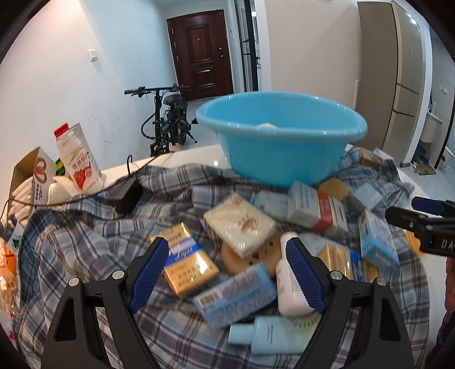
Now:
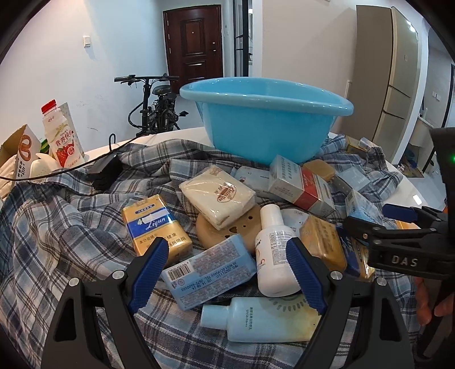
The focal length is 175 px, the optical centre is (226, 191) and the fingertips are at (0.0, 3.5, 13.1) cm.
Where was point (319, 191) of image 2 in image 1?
[334, 215]
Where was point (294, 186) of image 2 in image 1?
[311, 215]
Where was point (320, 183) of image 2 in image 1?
[335, 206]
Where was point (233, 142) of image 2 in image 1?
[251, 166]
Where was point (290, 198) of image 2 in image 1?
[307, 225]
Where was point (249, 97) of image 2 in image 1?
[264, 131]
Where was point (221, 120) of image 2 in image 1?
[239, 148]
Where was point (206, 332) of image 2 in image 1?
[232, 347]
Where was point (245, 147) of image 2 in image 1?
[263, 171]
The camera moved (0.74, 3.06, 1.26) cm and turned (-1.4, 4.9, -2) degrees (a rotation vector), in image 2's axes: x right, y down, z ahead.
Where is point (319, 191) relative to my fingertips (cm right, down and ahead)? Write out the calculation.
Same point in image 1: (334, 215)
Lens distortion: too large to triangulate
Depth by eye ≈ 18.9 cm
Right of the camera ≈ 11.1 cm
Down from the camera ≈ 0.0 cm
From the fingertips = (right, down, depth) - fingertips = (11.1, 0.0, 18.9) - (0.0, 3.5, 13.1) = (11.1, -3.5, 5.8) cm
If I closed now, would that point be between the fingertips? no
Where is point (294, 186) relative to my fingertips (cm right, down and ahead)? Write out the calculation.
Same point in image 1: (311, 215)
Lens distortion: too large to triangulate
Depth by eye ≈ 17.6 cm
Right of the camera ≈ 7.2 cm
Down from the camera ≈ -0.5 cm
From the fingertips = (right, down, depth) - fingertips = (7.2, -0.5, 17.6) - (0.0, 3.5, 13.1) = (7.2, -4.0, 4.5) cm
If I closed now, would that point be between the fingertips? no
